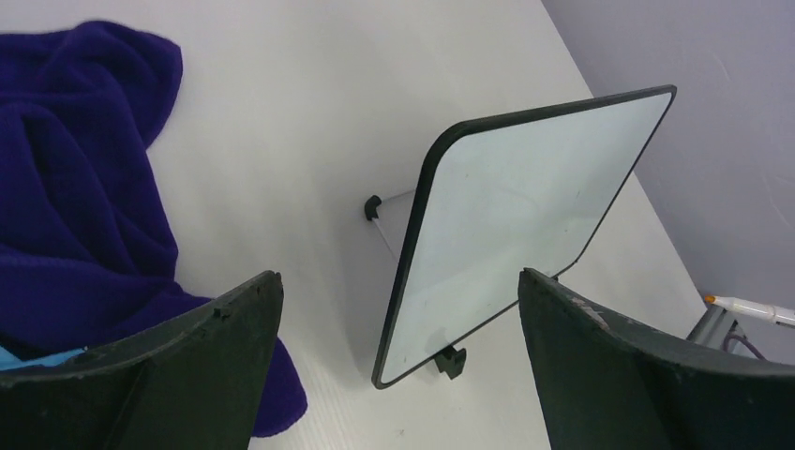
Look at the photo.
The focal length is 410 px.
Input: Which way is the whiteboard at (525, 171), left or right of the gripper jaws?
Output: Pretty sure it's right.
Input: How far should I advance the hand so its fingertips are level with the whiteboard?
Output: Estimated 9.8 centimeters.
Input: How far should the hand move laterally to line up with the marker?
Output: Estimate: 21.1 centimeters right.
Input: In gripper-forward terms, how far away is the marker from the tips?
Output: 2.3 centimeters forward.
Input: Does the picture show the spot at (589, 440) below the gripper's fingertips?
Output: Yes.
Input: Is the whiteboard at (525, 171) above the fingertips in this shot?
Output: Yes.
